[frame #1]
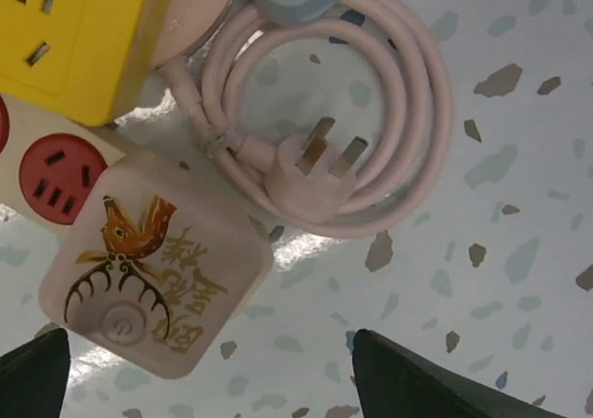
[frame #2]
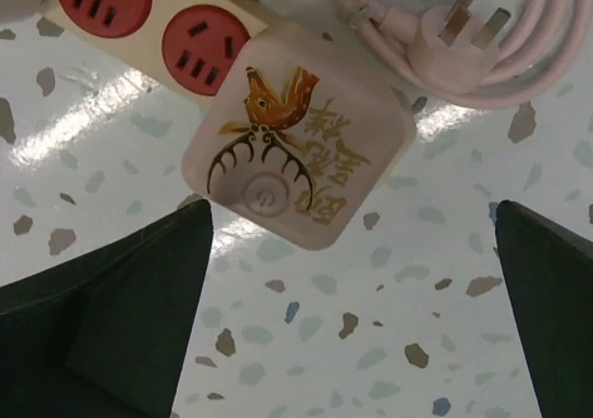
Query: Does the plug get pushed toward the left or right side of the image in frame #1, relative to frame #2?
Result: left
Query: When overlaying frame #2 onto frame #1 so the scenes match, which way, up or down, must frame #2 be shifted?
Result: down
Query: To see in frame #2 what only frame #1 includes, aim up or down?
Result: up
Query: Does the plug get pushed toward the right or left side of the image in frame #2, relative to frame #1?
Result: right
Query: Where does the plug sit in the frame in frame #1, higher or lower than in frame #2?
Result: lower
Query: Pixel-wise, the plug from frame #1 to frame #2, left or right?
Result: right
